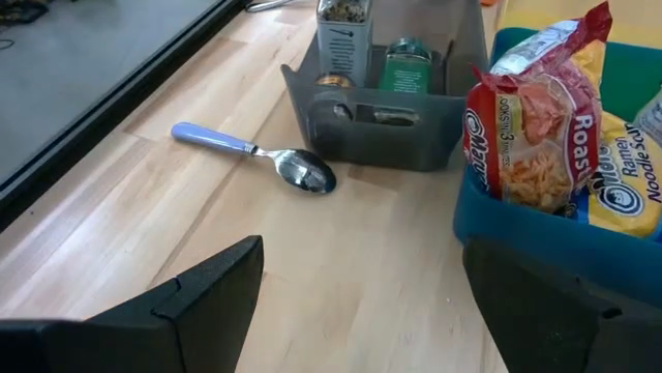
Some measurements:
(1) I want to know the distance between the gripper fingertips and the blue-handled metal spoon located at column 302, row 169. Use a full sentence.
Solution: From the end effector fingertips to the blue-handled metal spoon it is 16.1 cm.
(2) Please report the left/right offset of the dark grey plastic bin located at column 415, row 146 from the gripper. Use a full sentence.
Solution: The left/right displacement of the dark grey plastic bin relative to the tool tip is 5.0 cm to the right.
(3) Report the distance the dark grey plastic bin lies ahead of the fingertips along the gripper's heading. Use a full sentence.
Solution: Moving straight along its axis, the tool tip reaches the level of the dark grey plastic bin after 14.9 cm.
